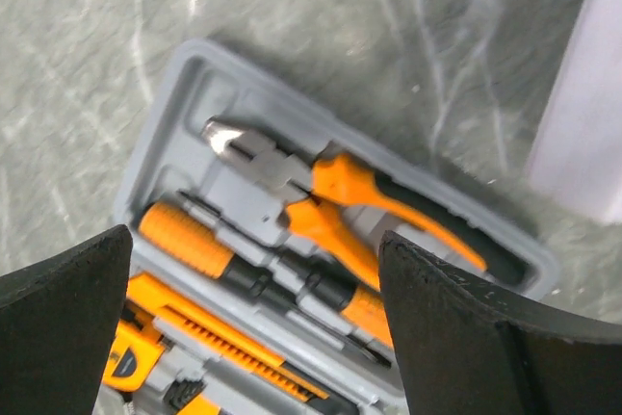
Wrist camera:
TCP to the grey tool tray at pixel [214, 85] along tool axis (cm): 8.8
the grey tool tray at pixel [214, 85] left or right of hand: left
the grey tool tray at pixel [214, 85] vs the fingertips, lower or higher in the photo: higher
